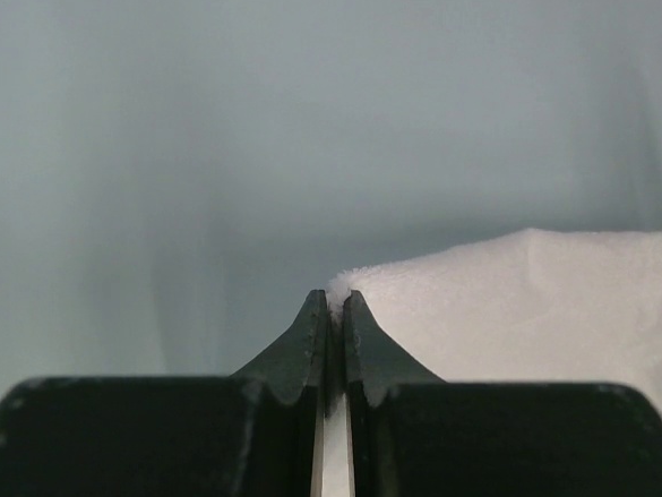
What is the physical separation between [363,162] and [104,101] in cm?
15.4

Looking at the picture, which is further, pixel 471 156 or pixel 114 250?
pixel 471 156

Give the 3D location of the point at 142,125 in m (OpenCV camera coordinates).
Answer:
(-0.106, -0.069, 0.249)

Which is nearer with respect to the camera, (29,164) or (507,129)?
(29,164)

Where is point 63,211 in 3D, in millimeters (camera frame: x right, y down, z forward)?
(-138, -19, 230)

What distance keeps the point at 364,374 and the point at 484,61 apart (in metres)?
0.320

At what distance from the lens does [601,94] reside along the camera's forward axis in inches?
14.39

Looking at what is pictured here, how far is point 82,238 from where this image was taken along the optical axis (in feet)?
0.755

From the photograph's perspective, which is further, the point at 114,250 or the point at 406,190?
the point at 406,190

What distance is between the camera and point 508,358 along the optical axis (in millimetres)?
290

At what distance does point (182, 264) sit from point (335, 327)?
0.517 ft

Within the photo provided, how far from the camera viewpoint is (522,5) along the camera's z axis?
1.158 ft

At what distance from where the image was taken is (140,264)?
23.6cm

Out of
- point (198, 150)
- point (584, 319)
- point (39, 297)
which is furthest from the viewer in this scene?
point (584, 319)

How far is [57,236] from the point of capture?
227 mm

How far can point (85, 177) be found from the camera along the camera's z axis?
23.6 cm

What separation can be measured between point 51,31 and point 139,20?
46 mm

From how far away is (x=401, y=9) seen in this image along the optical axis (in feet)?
1.037

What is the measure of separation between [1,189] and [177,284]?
97 millimetres

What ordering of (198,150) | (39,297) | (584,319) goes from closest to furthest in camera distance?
(39,297)
(198,150)
(584,319)

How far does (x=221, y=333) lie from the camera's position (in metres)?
0.243

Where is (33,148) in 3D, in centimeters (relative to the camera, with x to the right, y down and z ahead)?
(-15.4, -5.2, 23.1)

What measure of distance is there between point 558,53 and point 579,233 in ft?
0.500
